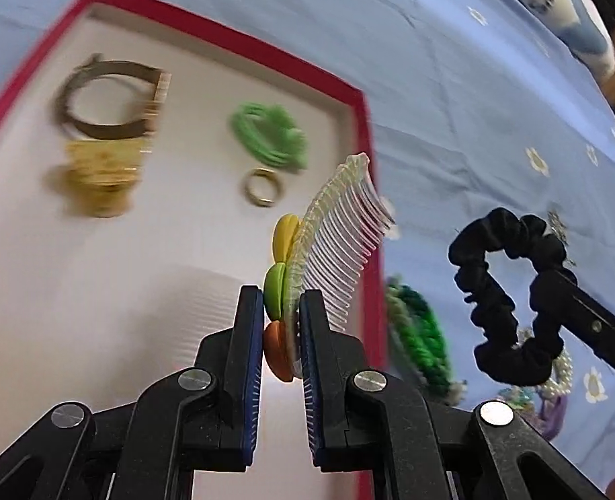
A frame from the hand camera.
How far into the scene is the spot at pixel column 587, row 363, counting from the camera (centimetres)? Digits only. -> 36.0
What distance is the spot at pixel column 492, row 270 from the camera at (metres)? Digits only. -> 0.330
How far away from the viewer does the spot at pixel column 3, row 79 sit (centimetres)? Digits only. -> 17.3
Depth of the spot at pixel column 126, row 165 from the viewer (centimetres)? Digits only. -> 18.0
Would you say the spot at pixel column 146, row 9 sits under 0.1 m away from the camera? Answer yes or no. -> No.
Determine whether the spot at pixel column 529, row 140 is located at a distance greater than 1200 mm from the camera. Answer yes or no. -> No.
